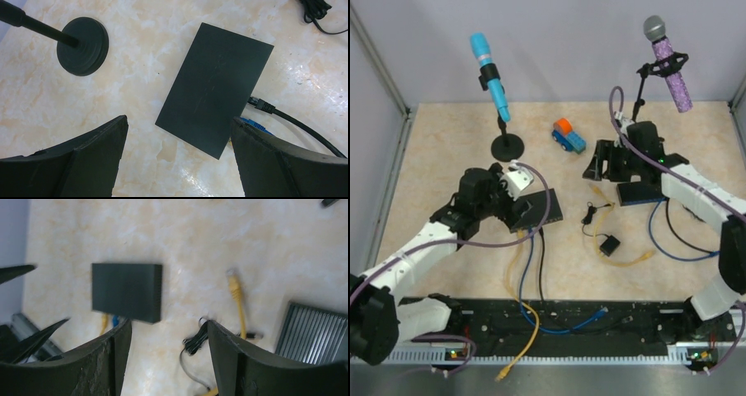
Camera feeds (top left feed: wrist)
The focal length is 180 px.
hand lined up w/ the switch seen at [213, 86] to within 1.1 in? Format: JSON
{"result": false}

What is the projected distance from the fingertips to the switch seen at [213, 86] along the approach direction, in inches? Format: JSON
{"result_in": 3.2}

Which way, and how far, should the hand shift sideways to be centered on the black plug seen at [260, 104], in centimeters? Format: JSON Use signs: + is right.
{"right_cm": 10.5}

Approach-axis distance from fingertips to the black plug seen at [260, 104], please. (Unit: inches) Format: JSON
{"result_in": 2.2}

